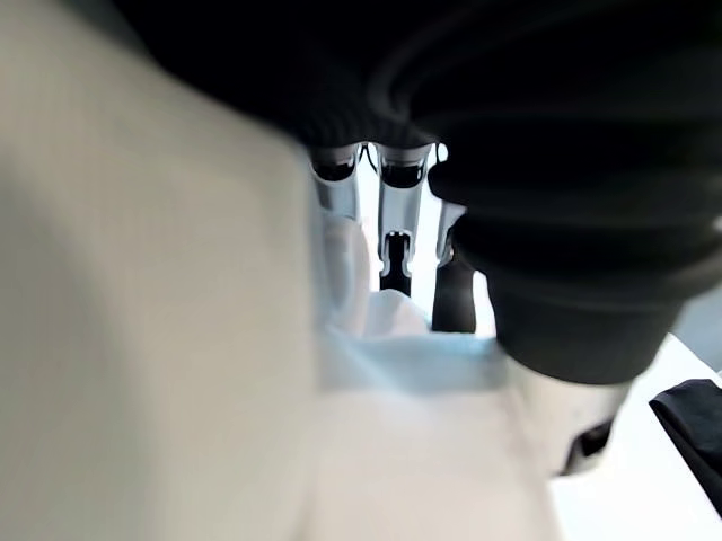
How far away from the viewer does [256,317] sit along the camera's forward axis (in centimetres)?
8.7

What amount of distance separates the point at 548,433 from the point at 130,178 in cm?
12.8

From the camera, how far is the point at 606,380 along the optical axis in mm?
85

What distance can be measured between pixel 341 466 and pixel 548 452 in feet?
0.19

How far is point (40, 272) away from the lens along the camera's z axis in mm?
69

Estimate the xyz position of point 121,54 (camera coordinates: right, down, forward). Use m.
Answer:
(-0.060, -0.055, 0.082)

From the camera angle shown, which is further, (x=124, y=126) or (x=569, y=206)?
(x=124, y=126)

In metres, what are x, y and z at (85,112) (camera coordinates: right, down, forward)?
(-0.065, -0.038, 0.077)

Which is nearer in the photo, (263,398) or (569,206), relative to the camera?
(569,206)

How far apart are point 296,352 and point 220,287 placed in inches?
1.01

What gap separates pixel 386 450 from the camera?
0.09 meters

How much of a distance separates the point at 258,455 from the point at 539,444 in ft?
0.25

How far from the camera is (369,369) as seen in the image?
0.10 meters

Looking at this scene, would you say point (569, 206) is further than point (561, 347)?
No

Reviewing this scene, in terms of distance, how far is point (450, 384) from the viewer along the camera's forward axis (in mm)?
100

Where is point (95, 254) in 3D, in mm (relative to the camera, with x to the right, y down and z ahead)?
(-61, -6, 75)

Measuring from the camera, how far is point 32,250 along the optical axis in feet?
0.23

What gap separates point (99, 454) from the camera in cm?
6.2

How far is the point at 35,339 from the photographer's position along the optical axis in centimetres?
6.3

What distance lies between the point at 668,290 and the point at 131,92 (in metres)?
0.12
